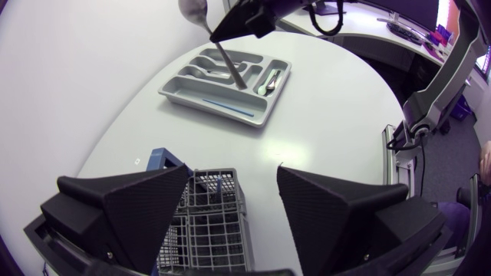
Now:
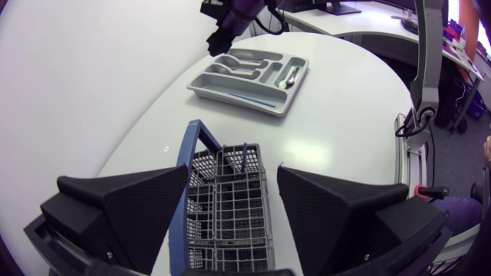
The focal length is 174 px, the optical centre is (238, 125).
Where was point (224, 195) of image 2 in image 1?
[198, 229]
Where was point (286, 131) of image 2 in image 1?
[265, 144]
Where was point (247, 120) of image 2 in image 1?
[223, 131]
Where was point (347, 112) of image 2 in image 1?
[333, 122]
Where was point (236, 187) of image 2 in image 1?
[211, 220]
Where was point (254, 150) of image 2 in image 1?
[230, 175]
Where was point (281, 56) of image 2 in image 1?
[261, 58]
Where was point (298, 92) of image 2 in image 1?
[279, 99]
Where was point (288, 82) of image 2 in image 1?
[267, 87]
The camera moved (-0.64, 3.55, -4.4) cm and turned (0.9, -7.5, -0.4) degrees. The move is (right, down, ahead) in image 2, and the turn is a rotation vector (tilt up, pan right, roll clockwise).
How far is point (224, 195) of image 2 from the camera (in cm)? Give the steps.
Same point in image 1: (198, 229)
Lens distortion: too large to triangulate
Estimated depth ≈ 24.8 cm
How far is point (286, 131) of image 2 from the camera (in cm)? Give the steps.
Same point in image 1: (265, 144)
Lens distortion: small
With the camera's turn undone = (265, 144) rotated by (-0.9, 7.5, 0.4) degrees = (289, 148)
Parallax in y = 148 - 131 = 17 px
Pixels from centre = 148 - 125 = 23 px
Depth = (focal length · move down - pixels from centre · move ahead) / parallax = (174 · 3.55 - 23 · (-4.4)) / 17 = (617.7 - (-101.2)) / 17 = 718.9 / 17 = 42.3 cm
